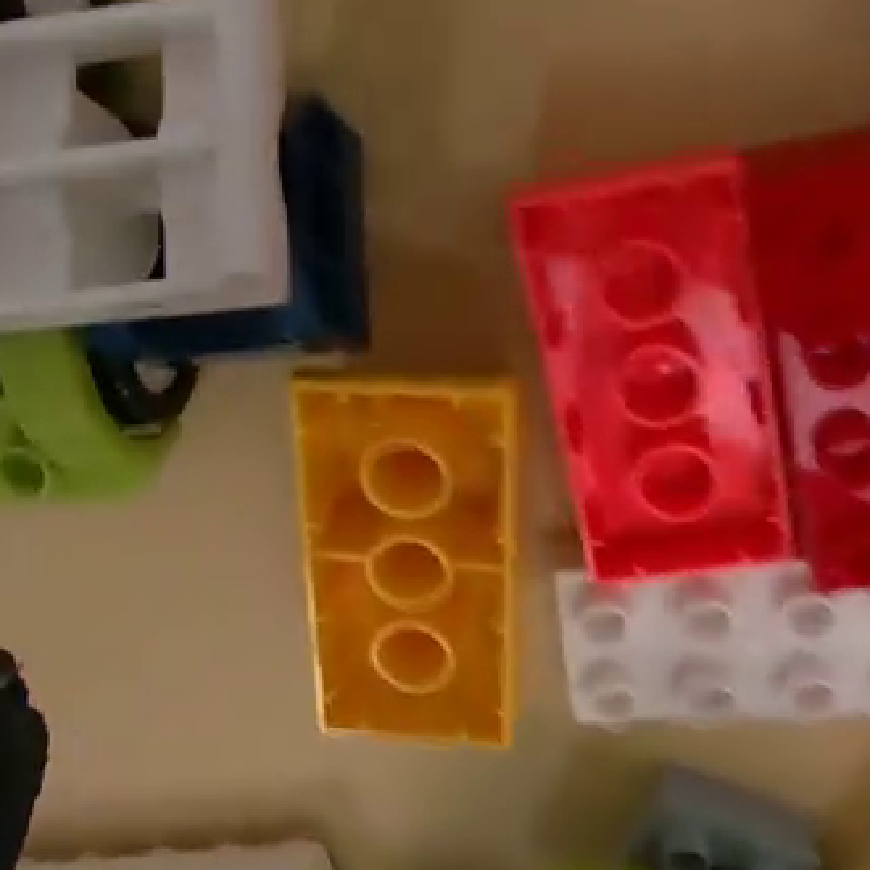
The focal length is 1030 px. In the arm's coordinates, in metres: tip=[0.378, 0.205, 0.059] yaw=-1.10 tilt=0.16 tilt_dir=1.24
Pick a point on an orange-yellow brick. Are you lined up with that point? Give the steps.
Orange-yellow brick: pixel (407, 565)
Going straight down, the gripper lands at: (572, 429)
Offset right in the image ≈ -0.025 m
Offset up in the image ≈ -0.022 m
Image right, in the arm's axes = (cos(yaw), sin(yaw)) = (cos(-1.10), sin(-1.10)) = (0.454, -0.891)
Image up, in the arm's axes = (-sin(yaw), cos(yaw)) = (0.891, 0.454)
Move = offset right × image right + offset up × image up = -0.025 × (0.454, -0.891) + (-0.022) × (0.891, 0.454) = (-0.031, 0.012) m
Target = tip + move = (0.378, 0.205) + (-0.031, 0.012) = (0.347, 0.217) m
Length of the move = √((-0.031)² + 0.012²) = 0.033 m
Lined up (within 0.02 m)? 0.033 ≥ 0.02, so no
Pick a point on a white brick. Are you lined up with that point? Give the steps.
White brick: pixel (757, 647)
Going straight down, the gripper lands at: (572, 429)
Offset right in the image ≈ 0.031 m
Offset up in the image ≈ -0.042 m
Image right, in the arm's axes = (cos(yaw), sin(yaw)) = (cos(-1.10), sin(-1.10)) = (0.454, -0.891)
Image up, in the arm's axes = (-sin(yaw), cos(yaw)) = (0.891, 0.454)
Move = offset right × image right + offset up × image up = 0.031 × (0.454, -0.891) + (-0.042) × (0.891, 0.454) = (-0.023, -0.047) m
Target = tip + move = (0.378, 0.205) + (-0.023, -0.047) = (0.355, 0.158) m
Length of the move = √((-0.023)² + (-0.047)²) = 0.052 m
Lined up (within 0.02 m)? 0.052 ≥ 0.02, so no
